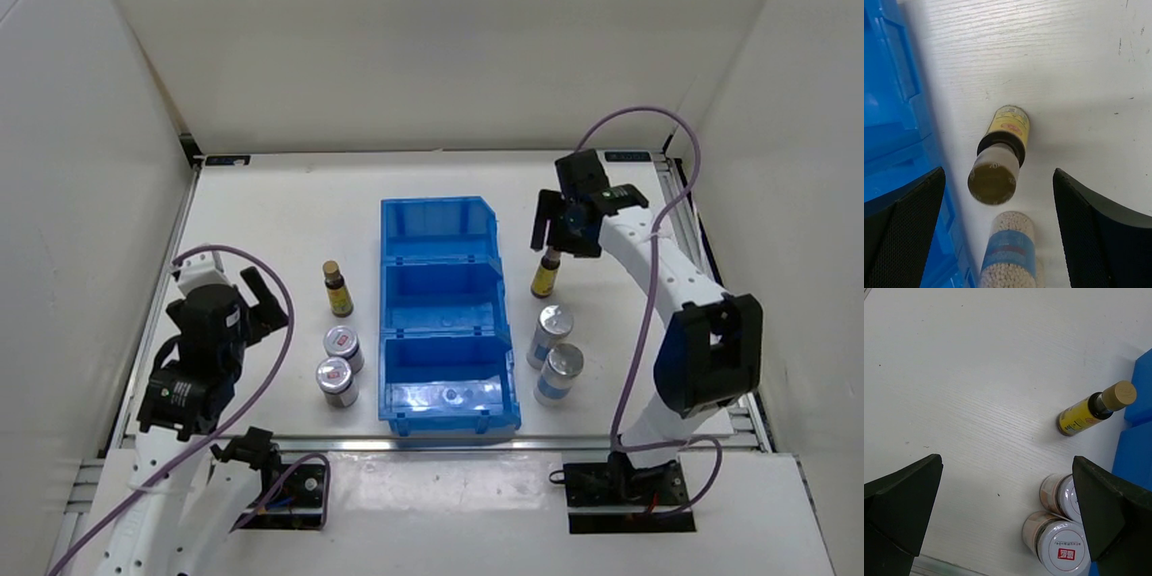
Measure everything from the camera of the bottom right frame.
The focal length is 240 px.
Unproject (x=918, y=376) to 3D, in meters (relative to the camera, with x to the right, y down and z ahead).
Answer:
(-0.138, -0.087, 0.369)

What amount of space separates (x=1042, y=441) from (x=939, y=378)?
19.2 cm

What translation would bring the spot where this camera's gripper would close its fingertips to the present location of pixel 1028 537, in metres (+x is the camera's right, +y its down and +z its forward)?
(0.029, 0.124, 0.164)

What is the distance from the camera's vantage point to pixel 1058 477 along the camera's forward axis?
0.325m

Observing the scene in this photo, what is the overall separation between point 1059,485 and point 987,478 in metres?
0.114

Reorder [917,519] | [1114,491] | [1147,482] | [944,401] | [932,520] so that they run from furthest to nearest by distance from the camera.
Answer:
[944,401] > [932,520] > [1147,482] > [917,519] > [1114,491]

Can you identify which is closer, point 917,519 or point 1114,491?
point 1114,491

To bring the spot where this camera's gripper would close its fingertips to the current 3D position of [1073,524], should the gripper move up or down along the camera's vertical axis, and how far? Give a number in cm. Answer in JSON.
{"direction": "down", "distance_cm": 9.0}

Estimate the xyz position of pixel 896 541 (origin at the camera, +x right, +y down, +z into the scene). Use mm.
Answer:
(-46, 45, 97)

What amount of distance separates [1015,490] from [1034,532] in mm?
77

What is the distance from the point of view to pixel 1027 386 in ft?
1.299

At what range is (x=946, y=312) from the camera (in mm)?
396

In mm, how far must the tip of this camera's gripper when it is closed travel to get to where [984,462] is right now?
216

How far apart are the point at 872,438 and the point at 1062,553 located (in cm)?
29.6

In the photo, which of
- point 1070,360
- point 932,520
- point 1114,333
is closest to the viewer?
point 932,520

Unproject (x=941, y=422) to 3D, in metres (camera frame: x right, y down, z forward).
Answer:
(-0.101, -0.014, 0.361)

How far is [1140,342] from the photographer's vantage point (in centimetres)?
45.6

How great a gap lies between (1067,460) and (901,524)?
12.50 inches

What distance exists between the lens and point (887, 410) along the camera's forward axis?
0.351 meters

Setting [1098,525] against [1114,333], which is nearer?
[1098,525]

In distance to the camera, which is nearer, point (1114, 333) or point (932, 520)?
point (932, 520)

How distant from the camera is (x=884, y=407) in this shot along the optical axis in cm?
35.1

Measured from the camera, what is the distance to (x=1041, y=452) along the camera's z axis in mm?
379

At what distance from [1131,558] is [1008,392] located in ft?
1.098

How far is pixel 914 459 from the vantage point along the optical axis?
34.5 centimetres

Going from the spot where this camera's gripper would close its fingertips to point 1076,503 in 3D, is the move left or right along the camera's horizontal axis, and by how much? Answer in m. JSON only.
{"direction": "right", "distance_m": 0.082}

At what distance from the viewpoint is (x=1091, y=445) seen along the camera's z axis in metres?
0.397
